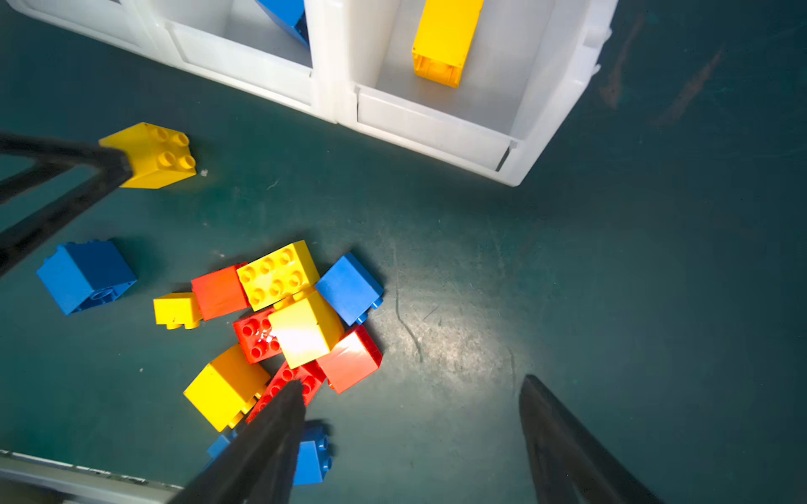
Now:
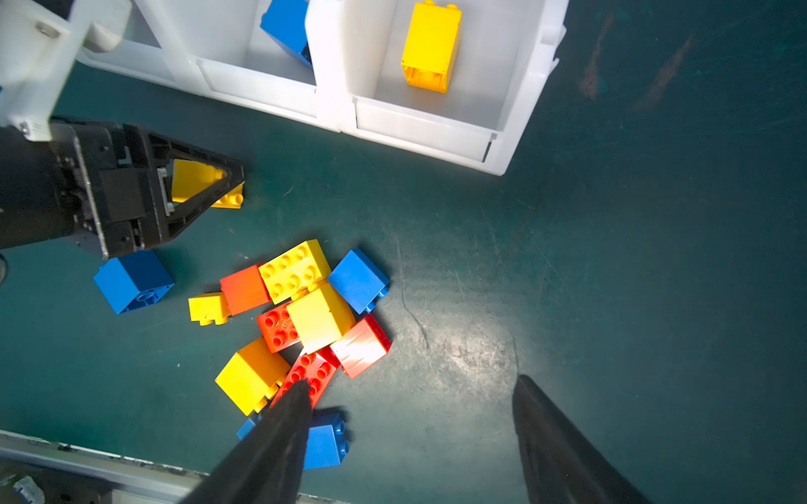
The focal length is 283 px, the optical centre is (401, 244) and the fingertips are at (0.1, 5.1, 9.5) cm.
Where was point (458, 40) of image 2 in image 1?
[476, 31]
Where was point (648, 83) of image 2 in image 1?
[673, 97]
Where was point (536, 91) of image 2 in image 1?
[571, 99]
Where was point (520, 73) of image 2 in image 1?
[551, 76]
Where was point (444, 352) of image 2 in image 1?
[438, 367]
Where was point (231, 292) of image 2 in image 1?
[204, 294]
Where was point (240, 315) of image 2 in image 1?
[214, 319]
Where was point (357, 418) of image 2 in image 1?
[342, 432]
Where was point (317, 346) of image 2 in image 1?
[301, 361]
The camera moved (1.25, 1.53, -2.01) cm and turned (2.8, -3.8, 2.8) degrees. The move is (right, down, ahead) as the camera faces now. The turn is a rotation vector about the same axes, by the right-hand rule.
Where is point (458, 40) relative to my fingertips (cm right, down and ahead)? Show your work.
In image 1: (476, 31)
Lens distortion: small
Without the rotation = (476, 31) rotated by (-2.8, 3.8, -2.8) degrees = (483, 45)
Parallax in x = 483 − 458 = 25 px
Pixels from centre = 483 − 401 = 82 px
Depth = (focal length × move right − pixels from centre × move ahead) / parallax = (283 × 1.25 − 82 × (-2.01)) / 25 = (353.75 − (-164.82)) / 25 = 518.57 / 25 = 20.7 cm
Right of the camera ≈ 4.2 cm
Down from the camera ≈ -13.8 cm
Offset = (right, down, depth) − fingertips = (4.2, -13.8, 20.7) − (0.1, 5.1, 9.5) = (4.1, -18.9, 11.2) cm
Between the fingers? no
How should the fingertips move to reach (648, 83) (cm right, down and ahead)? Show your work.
In image 1: (673, 97)
Lens distortion: small
Without the rotation = (673, 97) rotated by (-2.8, 3.8, -2.8) degrees = (696, 91)
Parallax in x = 696 − 648 = 48 px
Pixels from centre = 696 − 401 = 295 px
Depth = (focal length × move right − pixels from centre × move ahead) / parallax = (283 × 1.25 − 295 × (-2.01)) / 48 = (353.75 − (-592.95)) / 48 = 946.7 / 48 = 19.7 cm
Right of the camera ≈ 17.3 cm
Down from the camera ≈ -10.4 cm
Offset = (right, down, depth) − fingertips = (17.3, -10.4, 19.7) − (0.1, 5.1, 9.5) = (17.2, -15.5, 10.2) cm
Between the fingers? no
